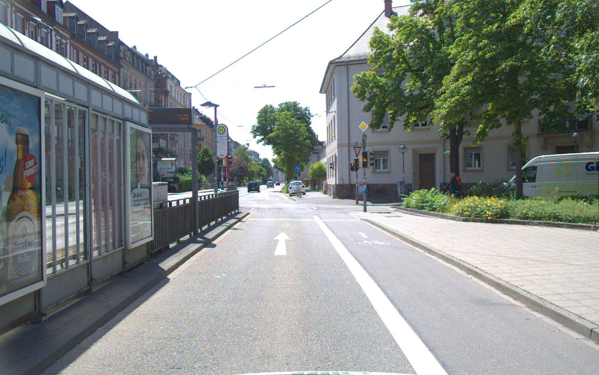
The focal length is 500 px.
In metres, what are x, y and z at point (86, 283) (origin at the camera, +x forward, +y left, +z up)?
(6.19, 2.68, -1.16)

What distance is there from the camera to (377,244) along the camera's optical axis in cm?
1259

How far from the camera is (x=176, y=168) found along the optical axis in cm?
7285

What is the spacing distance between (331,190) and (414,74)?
15460 mm

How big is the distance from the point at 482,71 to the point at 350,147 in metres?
21.2

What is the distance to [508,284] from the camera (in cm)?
727

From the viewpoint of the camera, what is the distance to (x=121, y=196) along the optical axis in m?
7.45

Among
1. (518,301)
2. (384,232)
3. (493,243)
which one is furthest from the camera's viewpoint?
(384,232)

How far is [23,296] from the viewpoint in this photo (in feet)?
15.0

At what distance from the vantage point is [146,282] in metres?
7.64

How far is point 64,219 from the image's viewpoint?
5621 mm

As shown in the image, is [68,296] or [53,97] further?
[68,296]

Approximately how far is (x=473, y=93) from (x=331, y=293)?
15215 millimetres

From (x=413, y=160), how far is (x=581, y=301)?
32.3m

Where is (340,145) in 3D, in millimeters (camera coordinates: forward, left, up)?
(39915, -2887, 2936)

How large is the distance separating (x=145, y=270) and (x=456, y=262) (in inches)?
218

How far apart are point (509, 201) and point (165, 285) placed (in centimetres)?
1174

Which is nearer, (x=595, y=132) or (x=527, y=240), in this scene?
(x=527, y=240)

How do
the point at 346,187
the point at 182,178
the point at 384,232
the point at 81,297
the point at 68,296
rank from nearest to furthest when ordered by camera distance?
the point at 68,296 < the point at 81,297 < the point at 384,232 < the point at 346,187 < the point at 182,178

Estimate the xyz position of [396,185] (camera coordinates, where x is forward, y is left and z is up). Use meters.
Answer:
(38.45, -7.02, -0.10)

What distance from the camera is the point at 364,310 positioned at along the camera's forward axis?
6095 mm

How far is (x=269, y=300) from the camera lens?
22.3 feet

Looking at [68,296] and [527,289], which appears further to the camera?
[527,289]
